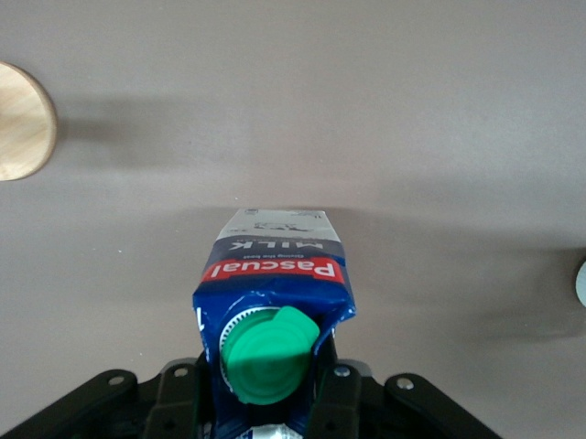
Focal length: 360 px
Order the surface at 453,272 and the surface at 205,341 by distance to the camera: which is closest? the surface at 205,341
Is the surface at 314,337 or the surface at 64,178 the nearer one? the surface at 314,337
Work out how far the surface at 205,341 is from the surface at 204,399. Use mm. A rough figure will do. around 19 mm
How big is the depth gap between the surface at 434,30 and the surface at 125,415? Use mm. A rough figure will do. around 256 mm
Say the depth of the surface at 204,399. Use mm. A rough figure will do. around 119 mm
